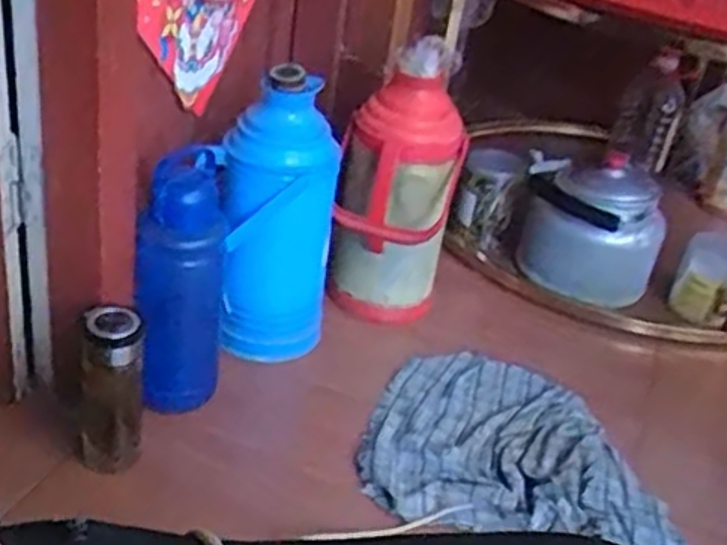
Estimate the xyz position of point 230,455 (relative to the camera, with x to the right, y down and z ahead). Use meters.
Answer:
(-0.155, 0.214, 1.026)

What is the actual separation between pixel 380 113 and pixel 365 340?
1.050 ft

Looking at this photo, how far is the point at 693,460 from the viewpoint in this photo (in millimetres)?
1176

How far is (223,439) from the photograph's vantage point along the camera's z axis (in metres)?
1.045

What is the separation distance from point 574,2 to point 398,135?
0.283m

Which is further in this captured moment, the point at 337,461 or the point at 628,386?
the point at 628,386

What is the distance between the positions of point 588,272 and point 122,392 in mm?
789

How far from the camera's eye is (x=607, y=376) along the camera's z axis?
1331mm

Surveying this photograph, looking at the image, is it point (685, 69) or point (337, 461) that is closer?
point (337, 461)

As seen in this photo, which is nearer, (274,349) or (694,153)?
(274,349)

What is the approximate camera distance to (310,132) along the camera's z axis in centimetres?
104.9

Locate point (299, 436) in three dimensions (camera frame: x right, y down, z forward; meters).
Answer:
(-0.079, 0.201, 1.085)

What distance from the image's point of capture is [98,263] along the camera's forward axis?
906 mm

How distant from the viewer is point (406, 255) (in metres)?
1.172

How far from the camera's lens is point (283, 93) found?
1.024 meters

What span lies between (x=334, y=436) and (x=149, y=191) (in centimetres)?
37.6

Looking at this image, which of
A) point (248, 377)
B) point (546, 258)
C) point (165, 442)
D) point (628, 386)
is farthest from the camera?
point (546, 258)

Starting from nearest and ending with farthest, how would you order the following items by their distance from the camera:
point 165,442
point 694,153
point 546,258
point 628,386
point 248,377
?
point 165,442 → point 248,377 → point 628,386 → point 546,258 → point 694,153

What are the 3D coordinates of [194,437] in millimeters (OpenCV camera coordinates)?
(-199, 195, 1034)

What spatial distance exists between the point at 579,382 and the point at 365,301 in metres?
0.339

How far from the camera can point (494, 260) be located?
141.4 centimetres

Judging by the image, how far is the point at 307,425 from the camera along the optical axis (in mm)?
1102

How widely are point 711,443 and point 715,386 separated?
7.92 inches
